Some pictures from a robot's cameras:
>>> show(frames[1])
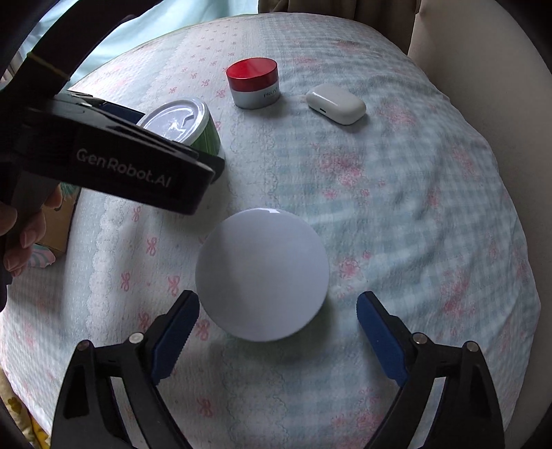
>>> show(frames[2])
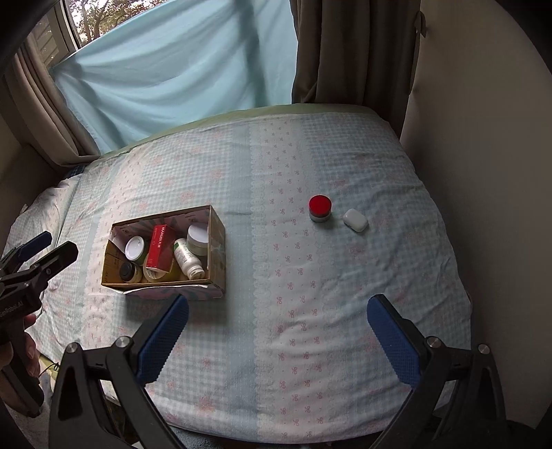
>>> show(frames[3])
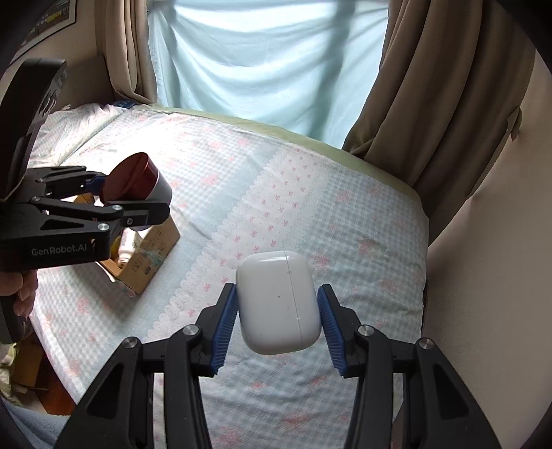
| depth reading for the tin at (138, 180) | 4.7 in |
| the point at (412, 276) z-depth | 17.4 in |
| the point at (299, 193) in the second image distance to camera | 21.2 in |
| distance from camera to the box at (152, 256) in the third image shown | 14.5 in |
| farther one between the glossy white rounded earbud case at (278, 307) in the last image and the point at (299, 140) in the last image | the point at (299, 140) in the last image |
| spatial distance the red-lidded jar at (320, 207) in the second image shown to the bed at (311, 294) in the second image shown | 7.6 in |
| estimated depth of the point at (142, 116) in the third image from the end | 5.2 in |
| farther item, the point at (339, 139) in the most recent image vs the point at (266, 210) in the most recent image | the point at (339, 139) in the most recent image |
